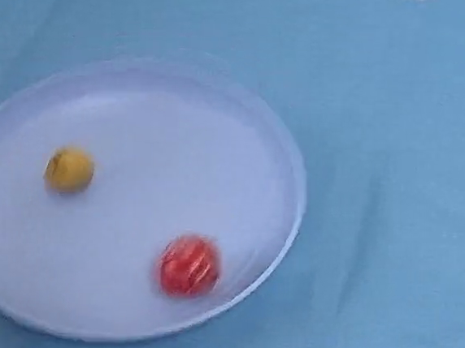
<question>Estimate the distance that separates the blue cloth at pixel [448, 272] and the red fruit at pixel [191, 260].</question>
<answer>0.15 metres</answer>
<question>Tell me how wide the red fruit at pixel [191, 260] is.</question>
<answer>0.03 metres</answer>
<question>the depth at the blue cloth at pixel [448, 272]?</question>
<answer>0.31 metres</answer>
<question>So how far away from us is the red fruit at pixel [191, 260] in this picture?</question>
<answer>0.30 metres</answer>
